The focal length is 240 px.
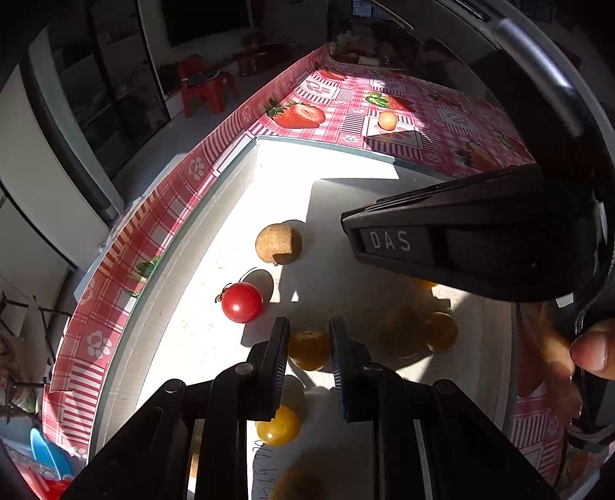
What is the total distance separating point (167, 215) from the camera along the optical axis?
0.146 metres

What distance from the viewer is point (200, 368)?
0.379ft

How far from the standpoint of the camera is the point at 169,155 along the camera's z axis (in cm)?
123.5

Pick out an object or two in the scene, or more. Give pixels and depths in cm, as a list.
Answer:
- brown round fruit [278, 244]: 13.4 cm
- yellow tomato [309, 350]: 10.5 cm
- small orange fruit [387, 120]: 23.9 cm
- white tray [238, 215]: 17.3 cm
- red cherry tomato [242, 302]: 11.8 cm
- red plastic stool [208, 90]: 135.9 cm

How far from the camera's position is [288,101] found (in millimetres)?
269

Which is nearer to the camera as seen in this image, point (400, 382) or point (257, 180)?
point (400, 382)

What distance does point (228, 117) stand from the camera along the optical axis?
0.578 ft

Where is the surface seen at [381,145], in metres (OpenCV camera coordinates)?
(0.079, -0.130, 0.232)

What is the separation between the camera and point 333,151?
0.170m

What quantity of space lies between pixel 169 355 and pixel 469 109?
60.7cm

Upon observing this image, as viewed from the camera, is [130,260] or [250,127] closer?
[130,260]

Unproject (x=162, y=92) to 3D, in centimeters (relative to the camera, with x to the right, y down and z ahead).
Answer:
(-116.7, -135.0, 124.5)

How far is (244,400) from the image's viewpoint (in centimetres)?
6.5

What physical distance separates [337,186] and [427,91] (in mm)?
425

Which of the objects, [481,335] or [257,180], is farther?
[257,180]

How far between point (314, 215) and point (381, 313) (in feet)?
0.274

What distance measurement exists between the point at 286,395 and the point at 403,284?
95mm

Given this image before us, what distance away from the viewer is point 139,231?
4.90 inches
